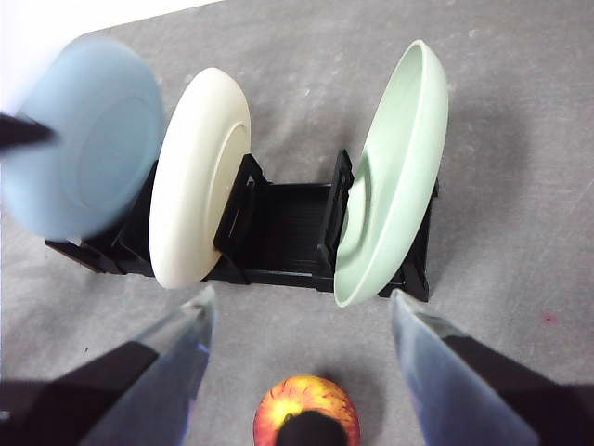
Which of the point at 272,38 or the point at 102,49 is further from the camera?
the point at 272,38

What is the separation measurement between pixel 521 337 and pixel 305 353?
0.173 metres

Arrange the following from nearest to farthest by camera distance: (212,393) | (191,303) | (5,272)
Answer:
1. (191,303)
2. (212,393)
3. (5,272)

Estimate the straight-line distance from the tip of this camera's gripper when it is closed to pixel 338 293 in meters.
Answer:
0.205

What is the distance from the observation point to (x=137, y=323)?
18.01 inches

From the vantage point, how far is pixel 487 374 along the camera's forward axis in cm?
8.3

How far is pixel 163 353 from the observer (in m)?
0.092

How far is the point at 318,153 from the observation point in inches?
19.27

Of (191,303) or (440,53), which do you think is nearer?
(191,303)

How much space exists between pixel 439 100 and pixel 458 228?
0.561 feet

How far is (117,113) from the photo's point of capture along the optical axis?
1.249ft

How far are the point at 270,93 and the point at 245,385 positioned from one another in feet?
1.257

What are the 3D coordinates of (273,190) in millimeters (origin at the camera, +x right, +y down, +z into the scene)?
(-34, -35, 461)

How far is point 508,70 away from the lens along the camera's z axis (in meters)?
0.447

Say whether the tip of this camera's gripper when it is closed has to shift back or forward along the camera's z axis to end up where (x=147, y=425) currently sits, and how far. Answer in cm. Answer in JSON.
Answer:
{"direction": "back", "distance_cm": 4.7}

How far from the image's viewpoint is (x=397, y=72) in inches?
13.15

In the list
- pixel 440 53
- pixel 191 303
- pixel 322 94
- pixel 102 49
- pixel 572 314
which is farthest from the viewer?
pixel 322 94

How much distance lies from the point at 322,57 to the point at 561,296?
42.1cm

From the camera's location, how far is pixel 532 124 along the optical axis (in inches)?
15.86

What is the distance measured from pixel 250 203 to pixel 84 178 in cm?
15.9

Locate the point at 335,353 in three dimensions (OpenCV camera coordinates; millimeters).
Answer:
(27, 114, 361)

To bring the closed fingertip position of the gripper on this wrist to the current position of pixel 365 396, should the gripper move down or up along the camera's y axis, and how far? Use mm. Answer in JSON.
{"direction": "down", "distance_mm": 114}

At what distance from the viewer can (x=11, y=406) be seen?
0.053m

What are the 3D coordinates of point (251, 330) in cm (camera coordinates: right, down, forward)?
(-5.0, 10.4, 40.2)

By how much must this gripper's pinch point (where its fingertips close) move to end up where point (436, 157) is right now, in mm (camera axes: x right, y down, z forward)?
(75, -62, 102)

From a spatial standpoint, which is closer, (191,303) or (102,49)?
(191,303)

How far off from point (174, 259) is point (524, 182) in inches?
12.10
